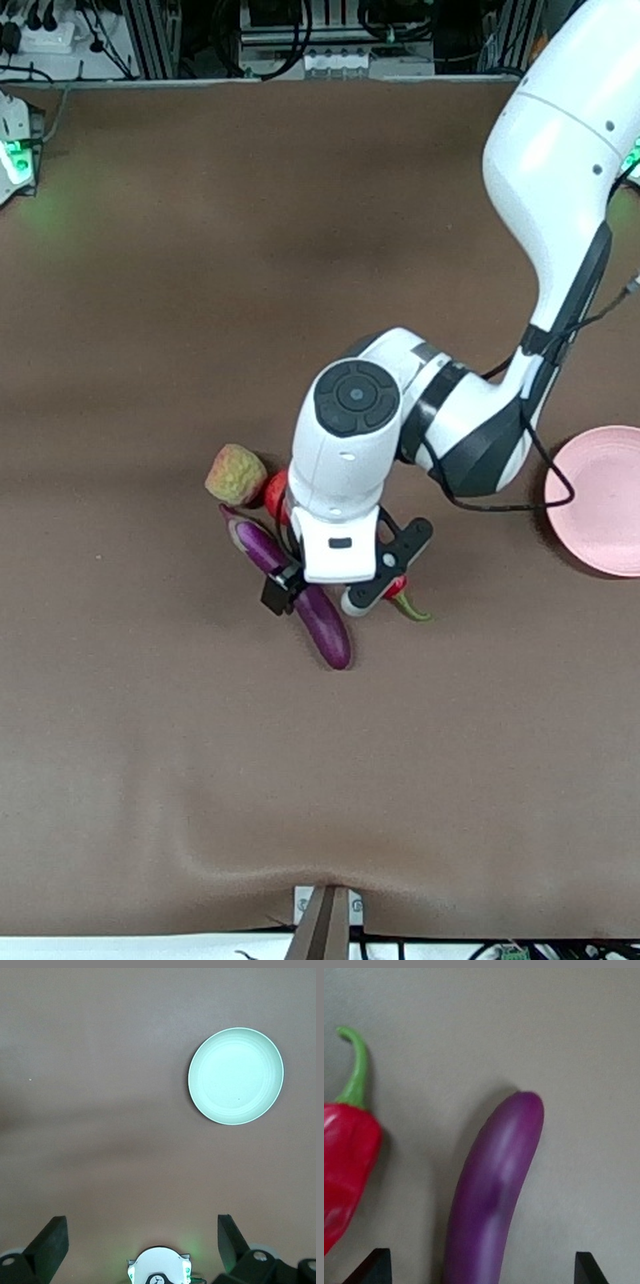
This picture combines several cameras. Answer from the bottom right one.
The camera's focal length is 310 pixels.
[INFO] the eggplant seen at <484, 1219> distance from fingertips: 2.8 cm
